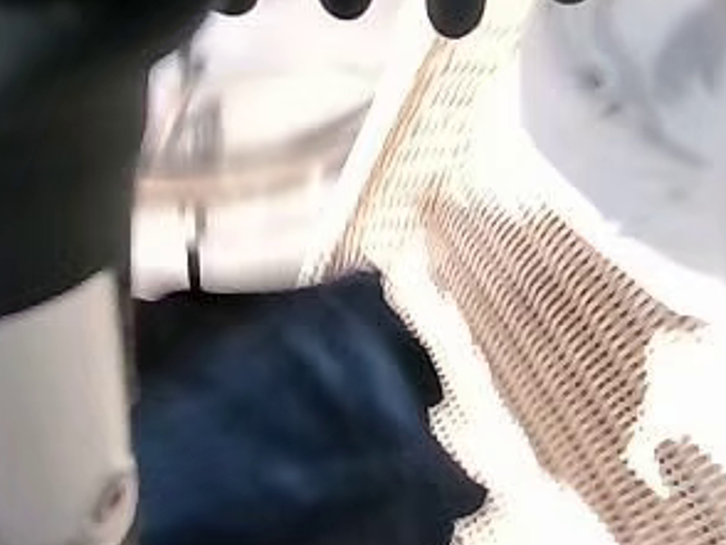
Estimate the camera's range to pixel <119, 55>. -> The depth of pixel <119, 55> is 6.0 centimeters.
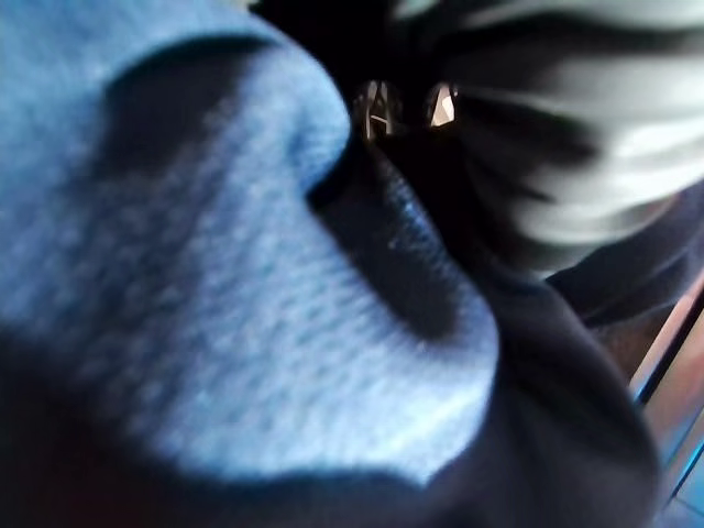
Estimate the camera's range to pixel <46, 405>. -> The depth of pixel <46, 405> is 4.4 centimeters.
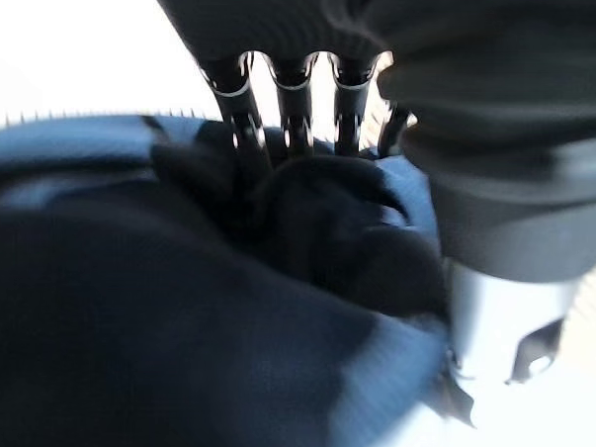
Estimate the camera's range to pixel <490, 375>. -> The depth of pixel <490, 375> is 8.7 centimeters.
